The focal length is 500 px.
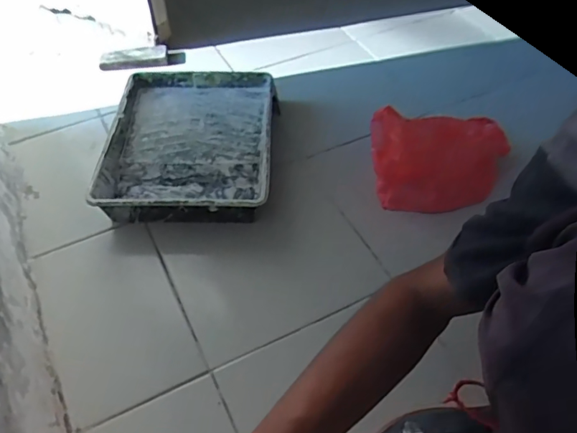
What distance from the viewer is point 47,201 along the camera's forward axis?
34.60 inches

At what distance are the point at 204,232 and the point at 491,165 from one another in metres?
0.49

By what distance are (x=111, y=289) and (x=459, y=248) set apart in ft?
2.01

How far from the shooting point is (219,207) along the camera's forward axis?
2.557ft

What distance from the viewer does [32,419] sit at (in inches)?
21.68

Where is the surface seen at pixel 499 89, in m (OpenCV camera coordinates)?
(0.442, -0.267, 1.048)

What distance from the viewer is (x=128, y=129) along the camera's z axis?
0.92 metres

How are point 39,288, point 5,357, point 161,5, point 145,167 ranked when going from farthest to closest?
point 161,5 → point 145,167 → point 39,288 → point 5,357

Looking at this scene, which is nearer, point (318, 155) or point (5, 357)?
point (5, 357)

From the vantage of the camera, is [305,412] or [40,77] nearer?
[305,412]

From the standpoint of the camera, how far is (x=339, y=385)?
1.281ft

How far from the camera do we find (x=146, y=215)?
32.19 inches

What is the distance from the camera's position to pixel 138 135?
2.995 feet

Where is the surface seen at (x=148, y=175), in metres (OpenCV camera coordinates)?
(-0.247, -0.073, 0.877)

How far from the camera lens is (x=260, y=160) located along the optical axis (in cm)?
88.3

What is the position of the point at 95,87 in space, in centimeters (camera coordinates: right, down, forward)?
(-44.9, -29.9, 116.0)

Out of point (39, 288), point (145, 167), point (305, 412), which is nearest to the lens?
point (305, 412)

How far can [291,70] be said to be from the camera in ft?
3.91

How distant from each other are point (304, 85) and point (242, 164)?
13.48 inches

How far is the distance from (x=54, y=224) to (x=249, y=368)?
17.48 inches

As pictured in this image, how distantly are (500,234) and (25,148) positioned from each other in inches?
35.39

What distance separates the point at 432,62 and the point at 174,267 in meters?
0.80

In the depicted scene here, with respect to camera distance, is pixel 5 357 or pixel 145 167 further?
pixel 145 167
